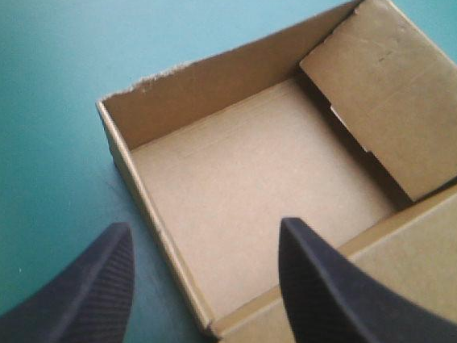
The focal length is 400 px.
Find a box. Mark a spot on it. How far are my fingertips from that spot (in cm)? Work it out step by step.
Where the fingertips would meet: at (206, 248), depth ≈ 12.0 cm
Box: at (257, 133), depth ≈ 41.8 cm
Forward = object depth - fingertip depth = 41.8 - 12.0 = 29.8 cm
Right of the fingertips ≈ 5.7 cm
Down from the fingertips ≈ -4.3 cm
Total distance = √(forward² + right² + down²) = √(29.8² + 5.7² + (-4.3)²) = 30.6 cm
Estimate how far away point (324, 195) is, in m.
0.388
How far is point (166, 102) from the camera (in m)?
0.353
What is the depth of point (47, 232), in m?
0.363
